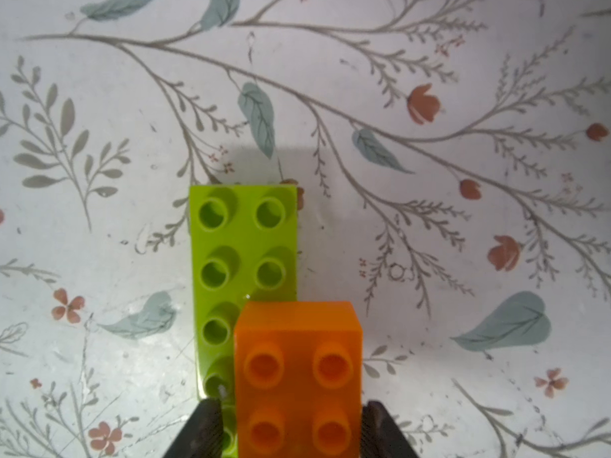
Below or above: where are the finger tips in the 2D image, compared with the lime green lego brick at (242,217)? below
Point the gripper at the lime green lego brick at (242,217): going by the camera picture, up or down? up
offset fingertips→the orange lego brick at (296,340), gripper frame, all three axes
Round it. right by 0 cm, up by 3 cm, back by 0 cm
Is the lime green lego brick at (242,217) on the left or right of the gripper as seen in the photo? left
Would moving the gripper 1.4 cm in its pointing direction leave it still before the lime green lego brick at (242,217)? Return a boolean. true
